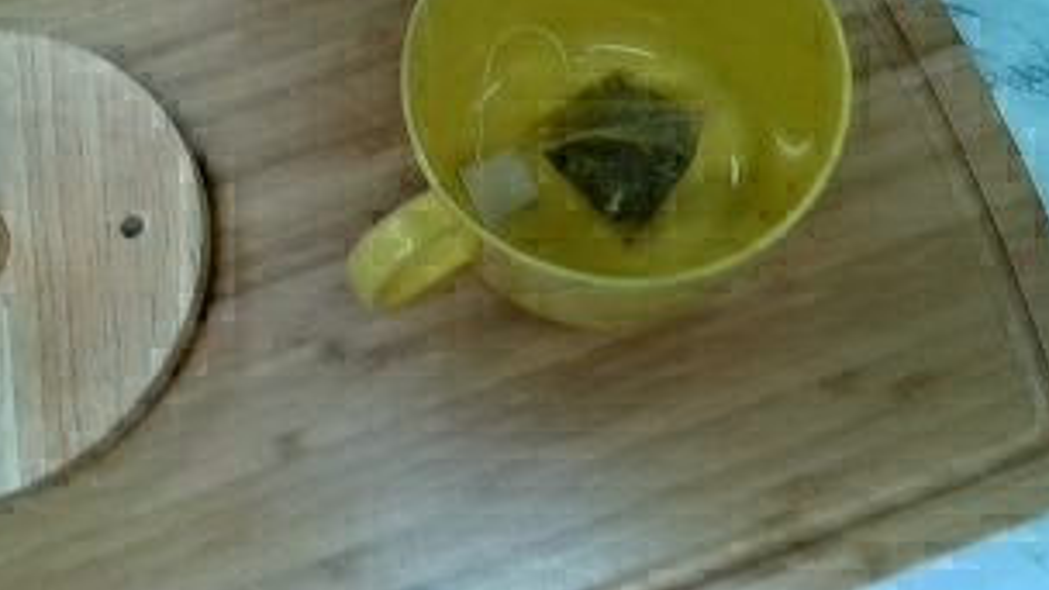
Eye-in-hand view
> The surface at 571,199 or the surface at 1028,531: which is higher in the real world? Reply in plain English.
Of the surface at 571,199 and the surface at 1028,531, the surface at 571,199 is higher.
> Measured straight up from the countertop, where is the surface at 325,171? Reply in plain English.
The surface at 325,171 is 1.7 centimetres above the countertop.
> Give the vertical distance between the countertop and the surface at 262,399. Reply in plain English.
The surface at 262,399 is 1.5 centimetres above the countertop.
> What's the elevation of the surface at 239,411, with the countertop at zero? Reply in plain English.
Measured up from the countertop, the surface at 239,411 is at 1.5 centimetres.
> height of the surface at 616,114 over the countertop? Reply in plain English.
The surface at 616,114 is 2.8 centimetres above the countertop.
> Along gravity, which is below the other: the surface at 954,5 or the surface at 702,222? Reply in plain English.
Of the surface at 954,5 and the surface at 702,222, the surface at 954,5 is lower.
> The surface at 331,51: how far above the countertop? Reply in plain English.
Relative to the countertop, the height of the surface at 331,51 is 1.7 centimetres.
